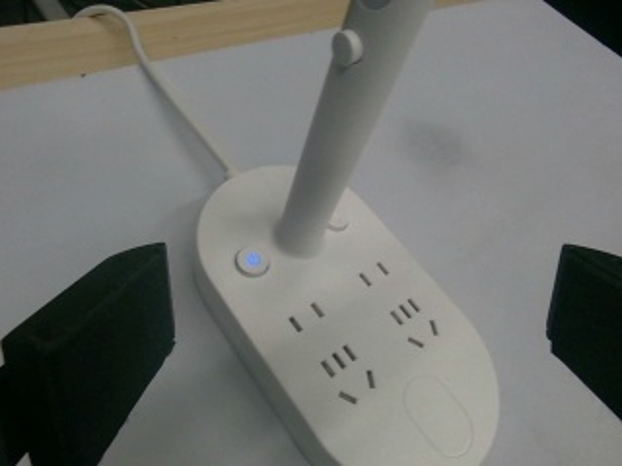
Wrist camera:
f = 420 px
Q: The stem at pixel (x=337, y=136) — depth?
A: around 0.148 metres
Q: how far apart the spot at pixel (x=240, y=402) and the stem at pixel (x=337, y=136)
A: around 0.127 metres
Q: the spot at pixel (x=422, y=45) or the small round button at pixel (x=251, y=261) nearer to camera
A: the small round button at pixel (x=251, y=261)
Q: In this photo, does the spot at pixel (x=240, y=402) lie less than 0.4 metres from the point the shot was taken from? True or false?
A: true
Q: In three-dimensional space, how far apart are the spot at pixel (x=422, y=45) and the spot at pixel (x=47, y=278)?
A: around 0.383 metres
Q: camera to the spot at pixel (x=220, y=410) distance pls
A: around 0.189 metres
